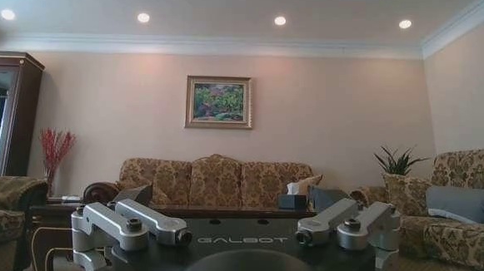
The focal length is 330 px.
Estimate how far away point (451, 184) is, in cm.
233.8
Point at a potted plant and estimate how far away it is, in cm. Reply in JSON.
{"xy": [398, 162], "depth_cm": 340.5}
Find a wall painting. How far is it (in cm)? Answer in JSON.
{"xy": [218, 101], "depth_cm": 386.2}
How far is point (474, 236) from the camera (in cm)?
141.2
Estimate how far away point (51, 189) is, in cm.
351.6
